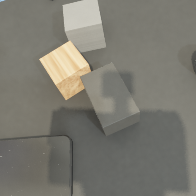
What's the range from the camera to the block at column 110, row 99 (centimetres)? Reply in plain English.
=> The block at column 110, row 99 lies at roughly 22.8 centimetres from the camera.
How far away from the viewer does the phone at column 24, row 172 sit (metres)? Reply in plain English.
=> From where the picture was taken, the phone at column 24, row 172 is about 0.232 metres away.
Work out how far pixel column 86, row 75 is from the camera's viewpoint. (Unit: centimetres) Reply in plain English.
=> Relative to the camera, pixel column 86, row 75 sits at a depth of 24.5 centimetres.
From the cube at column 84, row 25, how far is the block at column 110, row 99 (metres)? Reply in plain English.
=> Measured point to point, the cube at column 84, row 25 and the block at column 110, row 99 are 0.098 metres apart.
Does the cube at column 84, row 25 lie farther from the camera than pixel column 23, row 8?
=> No
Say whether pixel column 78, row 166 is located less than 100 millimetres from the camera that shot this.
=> No
